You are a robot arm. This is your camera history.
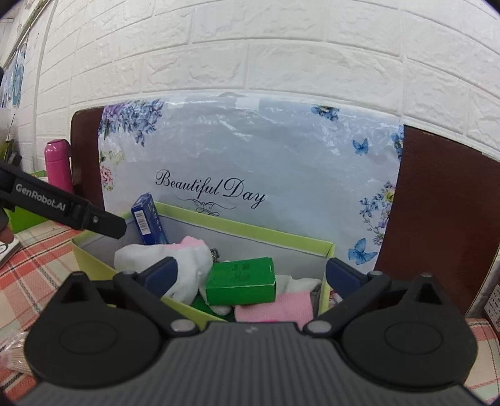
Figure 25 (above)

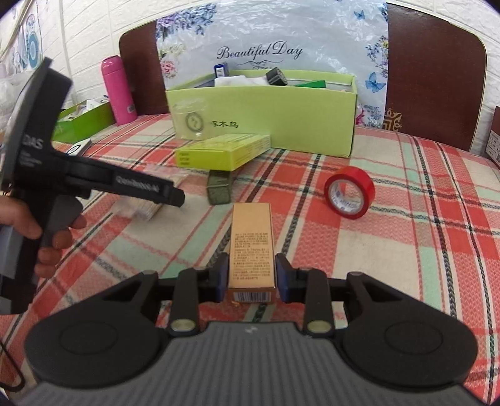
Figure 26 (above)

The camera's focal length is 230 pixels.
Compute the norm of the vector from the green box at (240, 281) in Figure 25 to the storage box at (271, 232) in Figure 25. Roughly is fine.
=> Approx. 99 mm.
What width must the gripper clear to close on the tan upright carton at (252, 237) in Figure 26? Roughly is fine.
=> Approx. 26 mm.
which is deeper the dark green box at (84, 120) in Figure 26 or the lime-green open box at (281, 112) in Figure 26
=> The dark green box.
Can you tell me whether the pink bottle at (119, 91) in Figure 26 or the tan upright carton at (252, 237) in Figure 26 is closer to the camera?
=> The tan upright carton.
